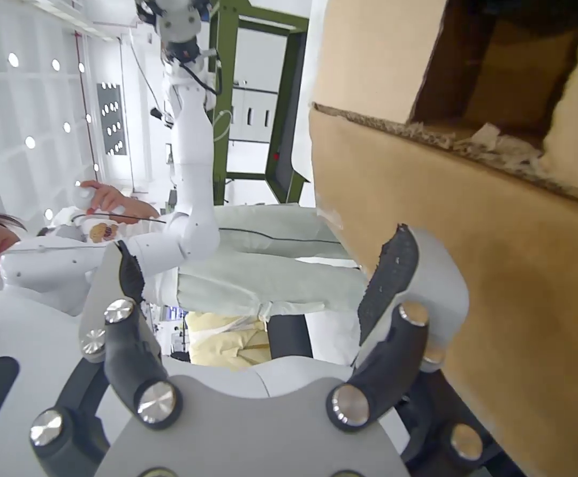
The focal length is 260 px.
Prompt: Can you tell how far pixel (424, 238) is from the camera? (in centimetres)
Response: Maybe 9 cm.

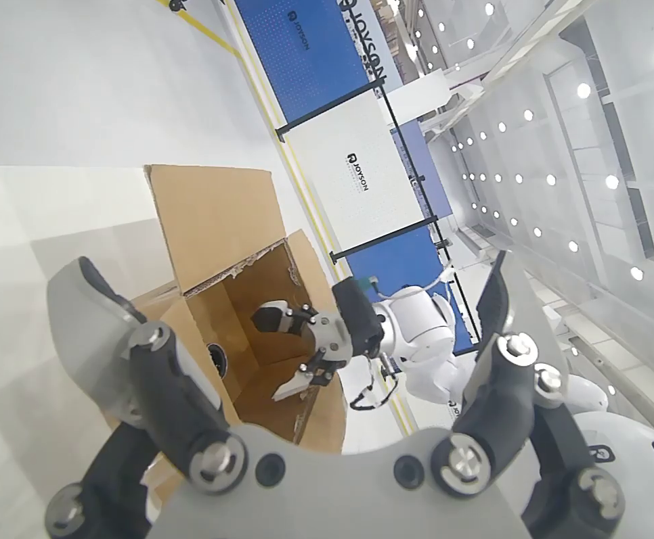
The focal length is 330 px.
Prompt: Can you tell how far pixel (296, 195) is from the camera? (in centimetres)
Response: Maybe 309 cm.

